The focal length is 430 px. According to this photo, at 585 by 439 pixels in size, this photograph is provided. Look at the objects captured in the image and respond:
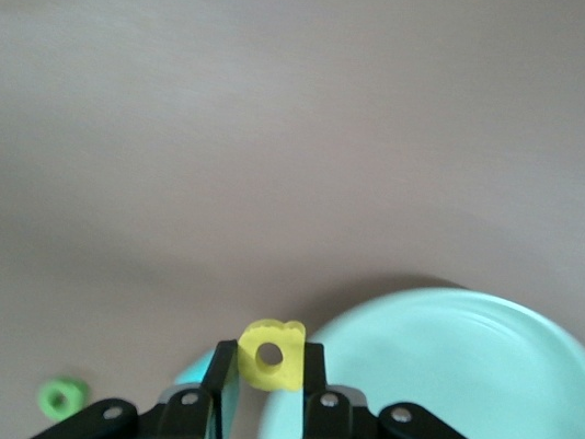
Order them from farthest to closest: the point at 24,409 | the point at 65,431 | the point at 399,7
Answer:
1. the point at 24,409
2. the point at 399,7
3. the point at 65,431

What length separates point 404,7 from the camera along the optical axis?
23.3 centimetres

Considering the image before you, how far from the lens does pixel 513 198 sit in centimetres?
24.1

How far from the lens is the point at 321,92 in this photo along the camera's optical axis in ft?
0.782

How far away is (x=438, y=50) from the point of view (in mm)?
234

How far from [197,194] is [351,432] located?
171 millimetres

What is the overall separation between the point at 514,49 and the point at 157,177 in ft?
0.707

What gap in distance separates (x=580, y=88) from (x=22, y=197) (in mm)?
327

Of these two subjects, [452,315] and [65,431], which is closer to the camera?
[65,431]

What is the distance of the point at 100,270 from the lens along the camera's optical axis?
9.95 inches

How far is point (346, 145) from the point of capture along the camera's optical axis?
24.1 cm

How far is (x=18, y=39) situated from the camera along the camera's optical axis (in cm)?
24.0

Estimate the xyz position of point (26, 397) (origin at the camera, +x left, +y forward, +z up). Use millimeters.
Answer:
(163, 263, -110)

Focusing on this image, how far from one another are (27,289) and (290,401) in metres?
0.169

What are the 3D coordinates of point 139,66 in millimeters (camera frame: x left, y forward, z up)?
(86, 240, 87)

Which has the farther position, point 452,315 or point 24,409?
point 24,409

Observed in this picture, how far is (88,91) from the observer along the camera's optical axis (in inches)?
9.52

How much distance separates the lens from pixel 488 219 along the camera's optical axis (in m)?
0.243

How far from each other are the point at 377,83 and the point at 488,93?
63 millimetres

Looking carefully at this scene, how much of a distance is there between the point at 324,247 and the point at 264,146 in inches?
2.69

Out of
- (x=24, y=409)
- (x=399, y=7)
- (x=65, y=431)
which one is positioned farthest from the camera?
(x=24, y=409)

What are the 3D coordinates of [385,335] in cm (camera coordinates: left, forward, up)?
(-5.4, 24.5, -6.7)

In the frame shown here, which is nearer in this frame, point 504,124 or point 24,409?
point 504,124
